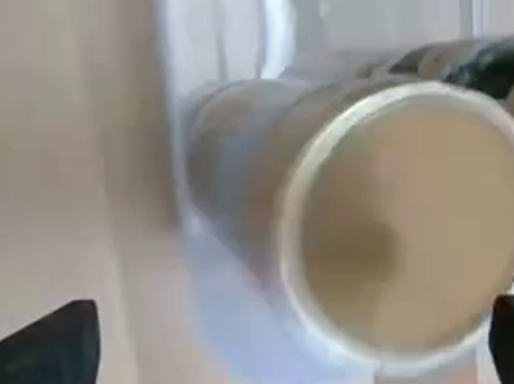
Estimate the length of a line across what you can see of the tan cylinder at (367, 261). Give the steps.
Real size: about 5.5 cm
Opposite edges: (367, 79), (367, 371)
Apparent size = 371 - 79 = 292 px
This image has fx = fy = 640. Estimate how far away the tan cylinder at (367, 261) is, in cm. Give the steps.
Depth = focal length * real size / apparent size = 640 * 5.5 / 292 = 12.1 cm
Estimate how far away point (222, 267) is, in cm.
23.5
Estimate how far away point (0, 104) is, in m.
0.208
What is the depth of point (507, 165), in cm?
12.1
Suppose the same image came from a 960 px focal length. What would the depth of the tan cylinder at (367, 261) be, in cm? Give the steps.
Depth = focal length * real size / apparent size = 960 * 5.5 / 292 = 18.1 cm
